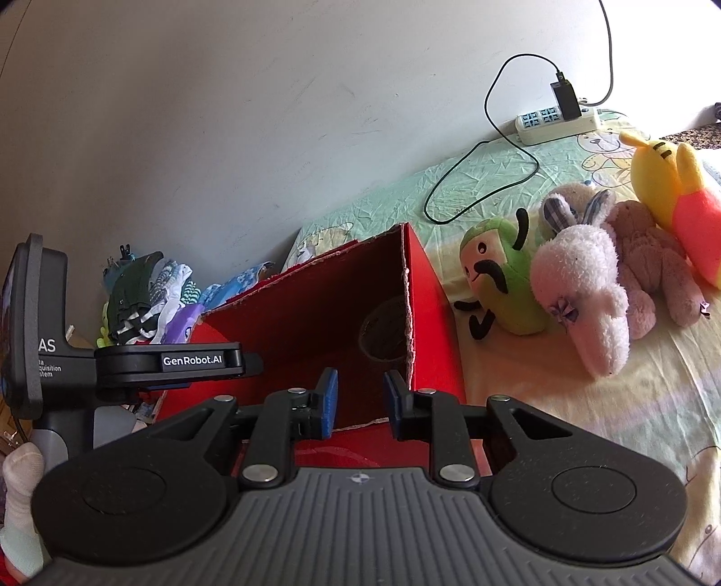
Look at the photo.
Is pixel 226,123 more than 100 cm from where the picture was taken?
No.

Can you tell me which is farther away, pixel 559,215 or pixel 307,226?
Between pixel 559,215 and pixel 307,226, the greater distance from the camera belongs to pixel 307,226.

which one closer to camera, pixel 376,68 or pixel 533,272?
Of pixel 533,272 and pixel 376,68, the one nearer the lens is pixel 533,272.

So which is further, pixel 388,530 or pixel 427,24?
In terms of distance to the camera, between pixel 388,530 and pixel 427,24 the larger belongs to pixel 427,24.

Distance of pixel 226,123 relative to pixel 388,530? Roughly is fine.
The 3D distance between pixel 388,530 and pixel 226,123 comes to 79 cm.

